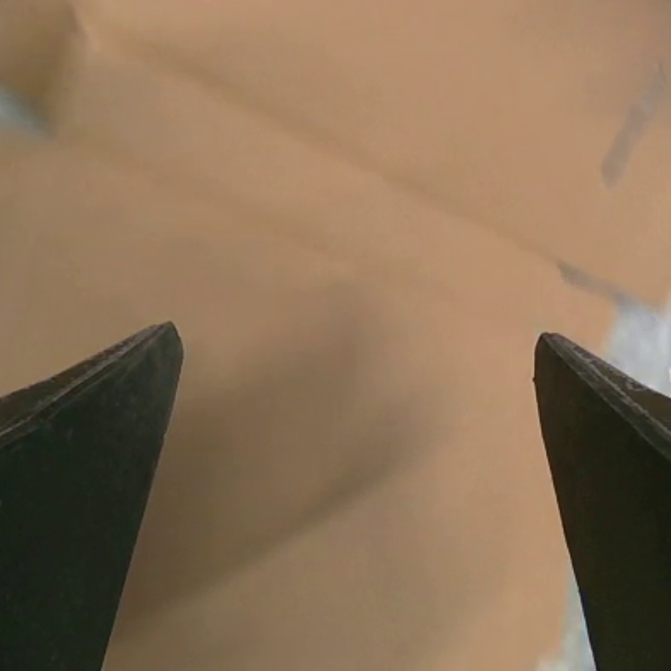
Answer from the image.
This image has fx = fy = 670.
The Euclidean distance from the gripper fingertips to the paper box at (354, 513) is 8.7 cm.
